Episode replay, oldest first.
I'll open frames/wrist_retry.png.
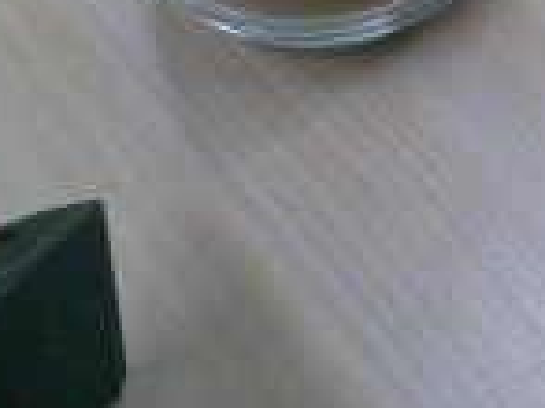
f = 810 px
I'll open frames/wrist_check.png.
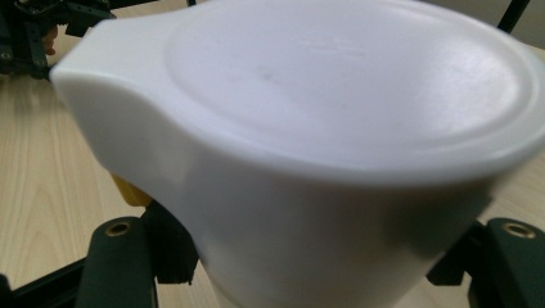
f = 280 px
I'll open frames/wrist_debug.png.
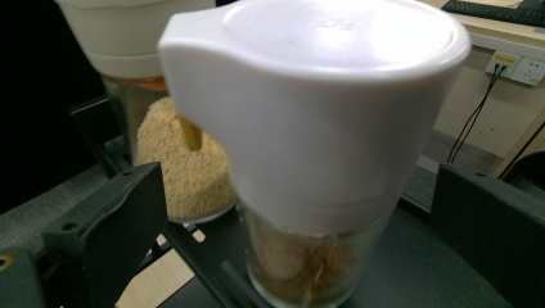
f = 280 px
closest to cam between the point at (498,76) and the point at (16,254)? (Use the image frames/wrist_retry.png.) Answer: It looks like the point at (16,254) is nearer.
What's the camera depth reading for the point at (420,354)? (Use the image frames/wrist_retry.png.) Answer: 6.8 cm from the camera.
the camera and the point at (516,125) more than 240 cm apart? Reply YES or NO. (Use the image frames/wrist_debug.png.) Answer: NO
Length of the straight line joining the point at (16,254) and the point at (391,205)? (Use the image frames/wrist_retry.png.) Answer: approx 3.3 cm
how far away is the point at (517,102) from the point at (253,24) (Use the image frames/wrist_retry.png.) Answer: Around 2.7 cm.
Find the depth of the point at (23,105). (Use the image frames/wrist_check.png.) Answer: Approximately 30.2 cm.
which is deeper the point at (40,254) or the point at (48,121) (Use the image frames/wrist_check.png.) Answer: It's the point at (48,121).
